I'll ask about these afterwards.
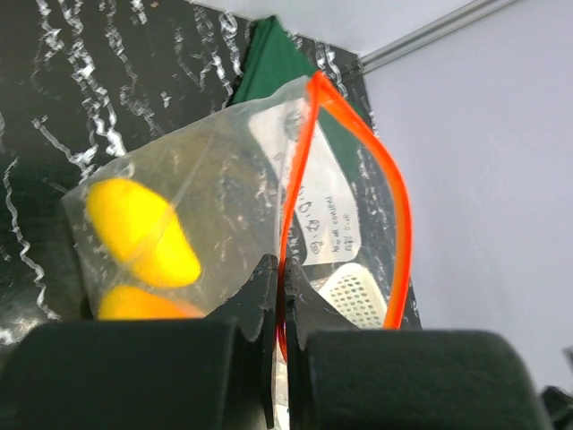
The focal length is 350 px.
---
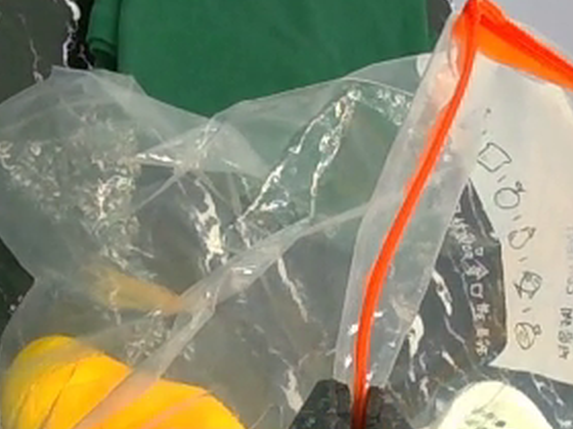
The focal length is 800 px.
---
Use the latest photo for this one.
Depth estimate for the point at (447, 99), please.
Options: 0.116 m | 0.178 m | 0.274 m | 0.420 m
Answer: 0.178 m
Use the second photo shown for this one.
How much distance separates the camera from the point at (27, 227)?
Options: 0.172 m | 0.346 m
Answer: 0.346 m
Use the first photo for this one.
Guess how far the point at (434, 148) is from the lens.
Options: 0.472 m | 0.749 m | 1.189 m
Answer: 0.749 m
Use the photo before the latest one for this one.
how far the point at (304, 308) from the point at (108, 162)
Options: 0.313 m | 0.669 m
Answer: 0.313 m
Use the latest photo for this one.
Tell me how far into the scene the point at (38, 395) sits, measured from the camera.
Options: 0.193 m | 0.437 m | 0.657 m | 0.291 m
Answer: 0.291 m
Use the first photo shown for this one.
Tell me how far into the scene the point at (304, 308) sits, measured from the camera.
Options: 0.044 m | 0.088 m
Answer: 0.088 m
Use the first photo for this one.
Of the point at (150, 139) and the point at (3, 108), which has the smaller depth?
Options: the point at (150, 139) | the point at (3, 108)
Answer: the point at (3, 108)
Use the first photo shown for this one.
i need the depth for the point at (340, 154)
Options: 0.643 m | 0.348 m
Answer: 0.643 m
